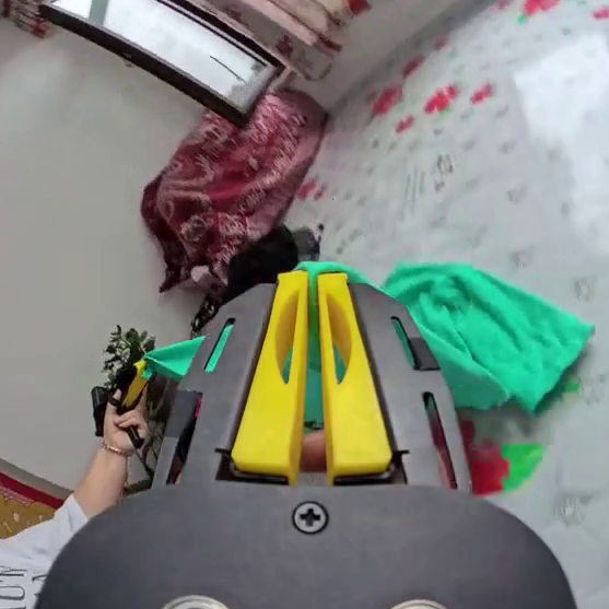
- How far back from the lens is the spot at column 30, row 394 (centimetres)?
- 131.2 cm
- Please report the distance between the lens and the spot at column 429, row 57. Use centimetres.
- 105.3 cm
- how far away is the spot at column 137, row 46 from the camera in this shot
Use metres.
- 1.180 m
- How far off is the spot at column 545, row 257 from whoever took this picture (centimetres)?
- 45.3 cm
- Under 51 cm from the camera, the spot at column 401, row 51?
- nope
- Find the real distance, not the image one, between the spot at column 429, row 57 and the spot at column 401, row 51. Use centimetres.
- 31.4 cm
